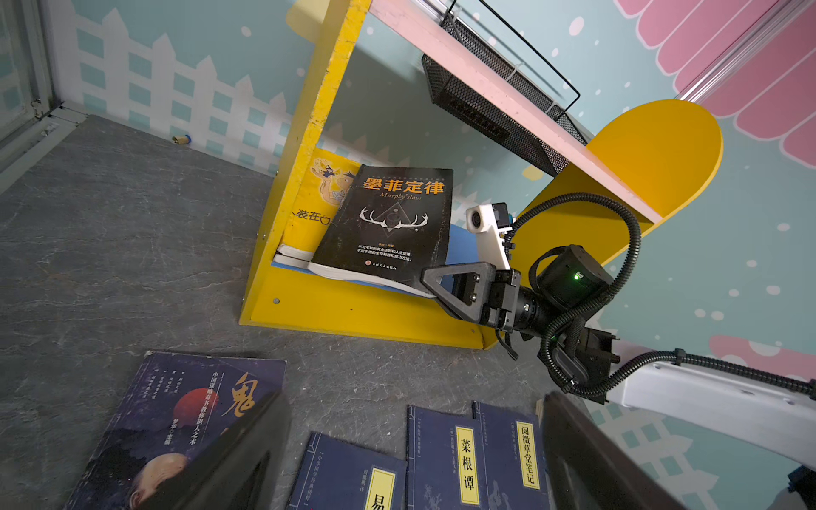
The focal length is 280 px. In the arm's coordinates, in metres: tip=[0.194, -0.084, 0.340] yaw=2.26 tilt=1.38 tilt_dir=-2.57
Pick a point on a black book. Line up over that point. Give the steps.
Black book: pixel (389, 229)
Going straight down, the gripper lands: below the picture
Gap right in the picture ≈ 0.035 m
Gap up in the picture ≈ 0.241 m
Picture right, in the arm's axes = (cos(yaw), sin(yaw)) = (cos(2.26), sin(2.26)) = (-0.636, 0.772)
Picture up, in the arm's axes = (-sin(yaw), cos(yaw)) = (-0.772, -0.636)
Move = gap right · picture right + gap up · picture up = 0.035 · (-0.636, 0.772) + 0.241 · (-0.772, -0.636) = (-0.208, -0.126) m
Goal = tip + move = (0.194, -0.084) + (-0.208, -0.126) = (-0.014, -0.210) m
Length of the move = √((-0.208)² + (-0.126)²) = 0.243 m
Lined up before the move (within 0.02 m)? 0.243 ≥ 0.02, so no
